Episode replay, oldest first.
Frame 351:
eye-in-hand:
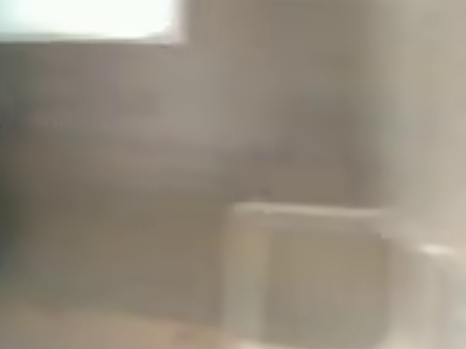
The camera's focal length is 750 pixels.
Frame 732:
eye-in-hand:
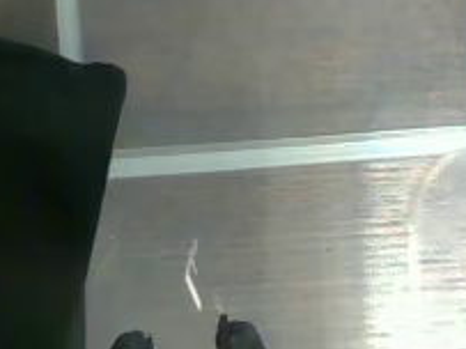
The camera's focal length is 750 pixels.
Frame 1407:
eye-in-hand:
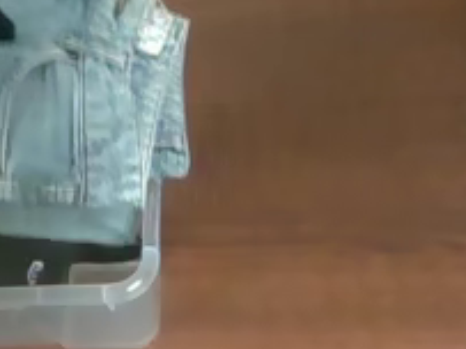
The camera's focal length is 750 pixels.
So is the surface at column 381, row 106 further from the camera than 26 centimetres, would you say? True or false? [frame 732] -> False
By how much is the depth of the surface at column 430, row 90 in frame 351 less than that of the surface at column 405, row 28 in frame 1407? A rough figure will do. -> 43 centimetres
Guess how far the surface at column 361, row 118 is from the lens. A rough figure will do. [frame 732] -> 14 centimetres
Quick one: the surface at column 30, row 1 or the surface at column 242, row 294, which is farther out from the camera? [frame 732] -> The surface at column 242, row 294
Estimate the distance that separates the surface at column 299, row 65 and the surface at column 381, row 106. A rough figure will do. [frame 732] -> 2 centimetres
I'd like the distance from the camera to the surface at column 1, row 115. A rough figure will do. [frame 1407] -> 44 centimetres
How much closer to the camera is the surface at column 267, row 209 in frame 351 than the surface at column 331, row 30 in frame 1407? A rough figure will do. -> 41 centimetres
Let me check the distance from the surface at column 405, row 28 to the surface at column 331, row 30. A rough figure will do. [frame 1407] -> 7 centimetres
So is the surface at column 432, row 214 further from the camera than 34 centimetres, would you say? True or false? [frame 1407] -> True
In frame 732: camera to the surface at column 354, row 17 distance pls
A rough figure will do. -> 13 centimetres
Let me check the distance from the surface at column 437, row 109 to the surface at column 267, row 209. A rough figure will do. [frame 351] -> 9 centimetres
